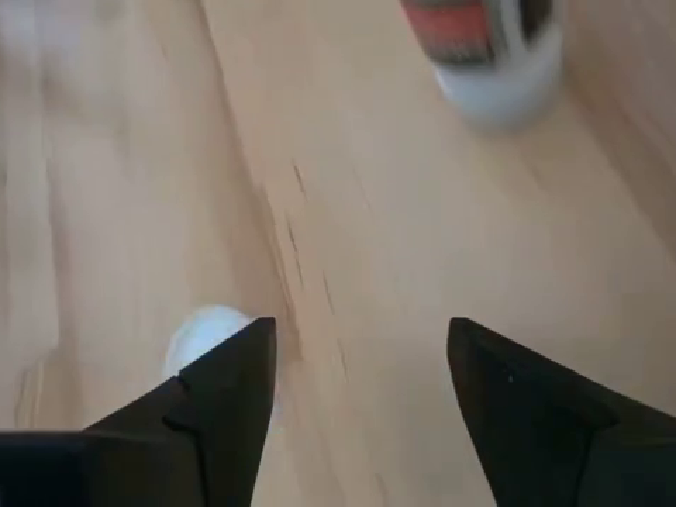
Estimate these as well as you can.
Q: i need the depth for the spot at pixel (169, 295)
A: 205 mm
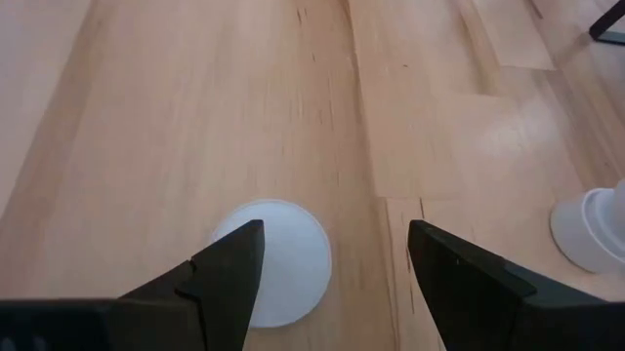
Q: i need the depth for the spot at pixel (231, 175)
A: 129 mm
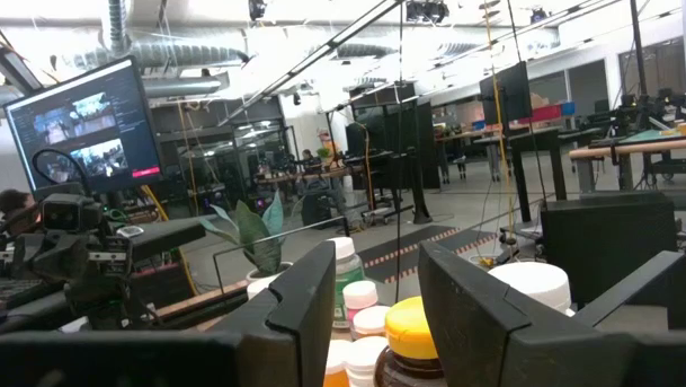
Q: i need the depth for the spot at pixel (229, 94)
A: 5215 mm
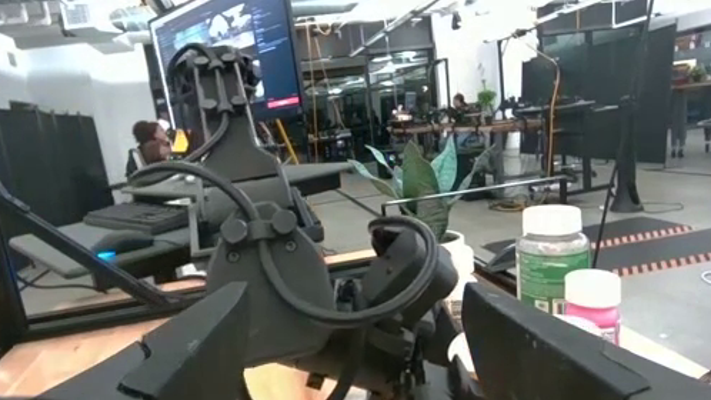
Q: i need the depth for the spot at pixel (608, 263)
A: 2912 mm
